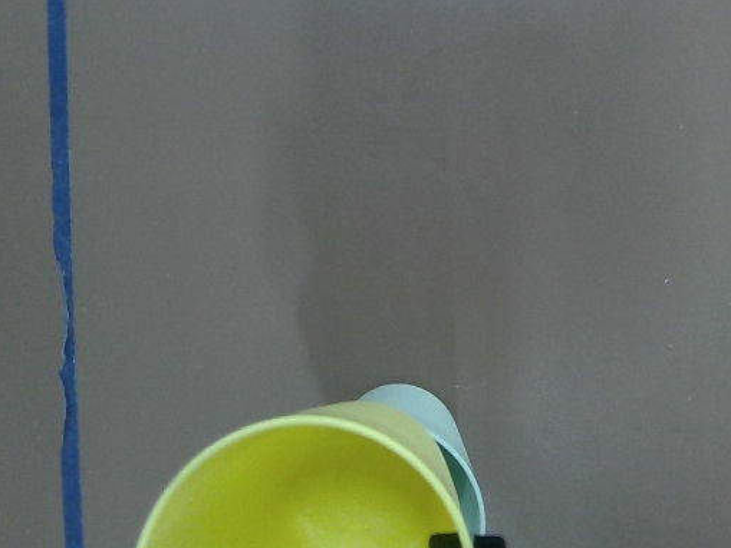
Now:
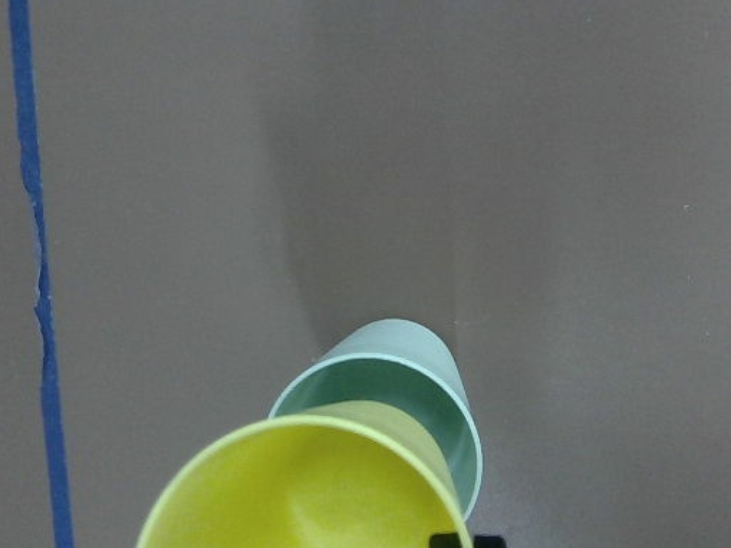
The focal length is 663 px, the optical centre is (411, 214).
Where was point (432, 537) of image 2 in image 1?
on the gripper
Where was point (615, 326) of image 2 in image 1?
[604, 391]
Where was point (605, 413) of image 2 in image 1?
[596, 474]
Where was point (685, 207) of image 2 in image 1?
[666, 280]
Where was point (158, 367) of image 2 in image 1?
[175, 429]
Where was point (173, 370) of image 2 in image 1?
[188, 432]
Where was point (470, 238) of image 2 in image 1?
[469, 308]
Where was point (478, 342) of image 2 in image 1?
[477, 405]
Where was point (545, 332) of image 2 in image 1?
[539, 396]
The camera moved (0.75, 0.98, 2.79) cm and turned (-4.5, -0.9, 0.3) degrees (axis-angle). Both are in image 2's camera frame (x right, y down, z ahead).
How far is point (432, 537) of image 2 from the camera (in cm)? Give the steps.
Same point in image 1: it moves with the camera, so can't triangulate
Estimated depth ~ 16.3 cm
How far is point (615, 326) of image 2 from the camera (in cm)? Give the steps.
Same point in image 1: (604, 391)
Lens distortion: small
With the camera's turn undone = (604, 391) rotated by (4.5, 0.9, -0.3) degrees = (613, 336)
Disparity in y = 336 - 326 = 10 px
Pixels from centre = 336 - 214 = 122 px
Depth = (focal length * move down - pixels from centre * move ahead) / disparity = (663 * 0.98 - 122 * 2.79) / 10 = (649.74 - 340.38) / 10 = 309.36 / 10 = 30.9 cm
